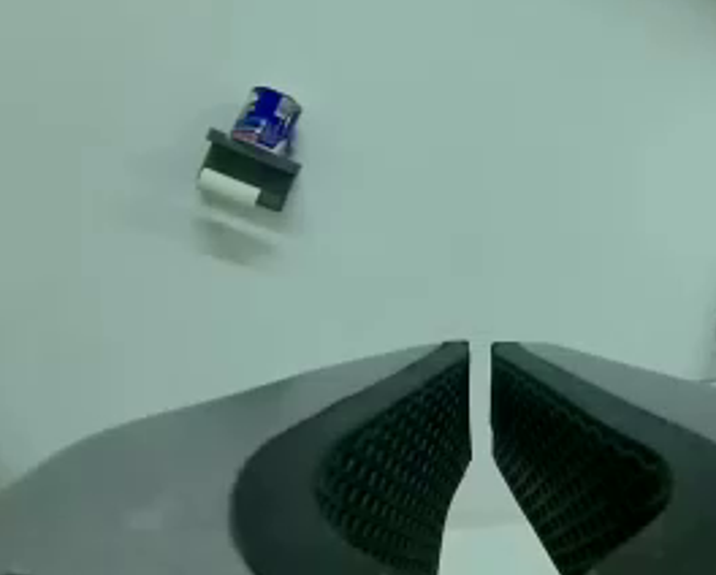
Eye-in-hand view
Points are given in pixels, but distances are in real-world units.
Please determine how far apart point (147, 50) and point (237, 250) are.
The direct distance between point (147, 50) and point (237, 250) works out to 42.1 cm.
Point (676, 345) — depth?
Point (676, 345) is at a depth of 116.6 cm.
For this image, determine the depth of point (649, 343).
Measured from the camera, point (649, 343) is 112.7 cm away.
which one is more distant point (147, 50) or point (698, 324)
Comparing point (147, 50) with point (698, 324), the object at greater depth is point (698, 324).
